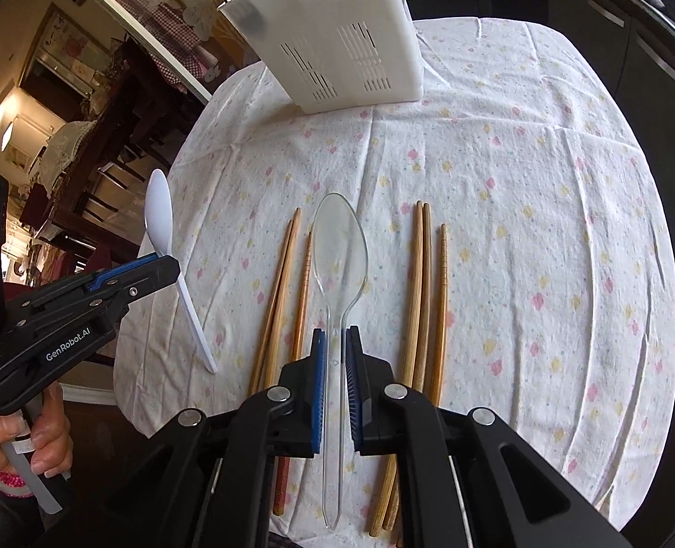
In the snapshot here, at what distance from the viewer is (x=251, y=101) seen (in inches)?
13.15

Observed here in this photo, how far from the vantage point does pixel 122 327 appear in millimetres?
295

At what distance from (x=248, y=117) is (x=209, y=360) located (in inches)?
11.74

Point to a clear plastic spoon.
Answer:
(339, 261)

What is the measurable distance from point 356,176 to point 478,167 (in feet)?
0.321

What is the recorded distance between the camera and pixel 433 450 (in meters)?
0.055

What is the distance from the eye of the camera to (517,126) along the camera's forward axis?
0.178 metres

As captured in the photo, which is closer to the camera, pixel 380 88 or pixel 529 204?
pixel 529 204

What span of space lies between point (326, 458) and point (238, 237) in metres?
0.202

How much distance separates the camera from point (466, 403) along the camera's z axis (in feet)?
0.474

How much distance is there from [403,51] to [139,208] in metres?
2.440

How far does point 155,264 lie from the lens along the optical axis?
5.85 inches

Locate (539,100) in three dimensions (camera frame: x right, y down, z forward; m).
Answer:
(0.190, -0.160, 0.177)

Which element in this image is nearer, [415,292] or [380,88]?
[415,292]

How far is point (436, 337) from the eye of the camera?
0.530 ft

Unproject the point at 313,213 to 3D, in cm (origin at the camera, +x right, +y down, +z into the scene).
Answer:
(-1.9, -4.9, 22.7)

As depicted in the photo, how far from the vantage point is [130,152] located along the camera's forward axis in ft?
7.223

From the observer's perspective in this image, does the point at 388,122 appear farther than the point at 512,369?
Yes
